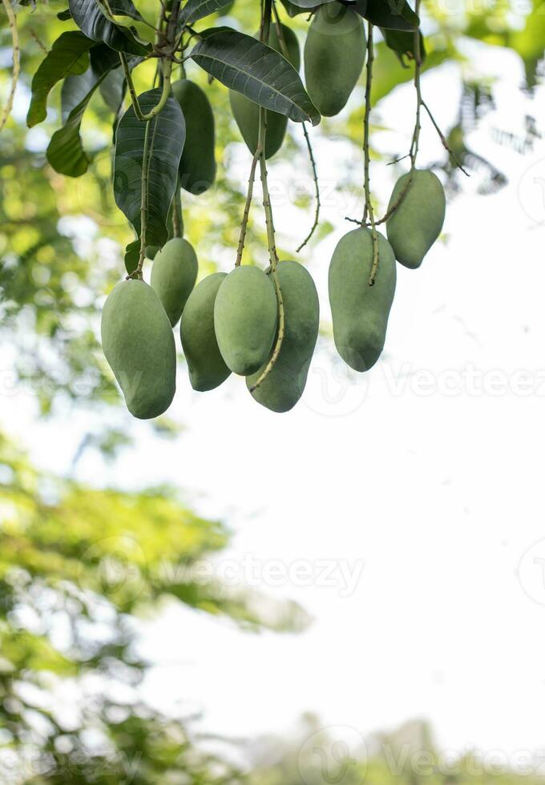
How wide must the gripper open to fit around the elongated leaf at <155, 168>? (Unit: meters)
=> About 0.054 m.
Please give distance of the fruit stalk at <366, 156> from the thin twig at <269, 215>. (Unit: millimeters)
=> About 103 mm.
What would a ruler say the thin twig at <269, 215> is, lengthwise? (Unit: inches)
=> About 12.4 in.
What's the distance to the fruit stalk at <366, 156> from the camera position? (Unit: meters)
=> About 1.053 m.
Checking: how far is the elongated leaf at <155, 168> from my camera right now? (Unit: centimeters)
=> About 106.5 cm.
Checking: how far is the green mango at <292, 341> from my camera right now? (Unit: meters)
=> About 1.002 m.
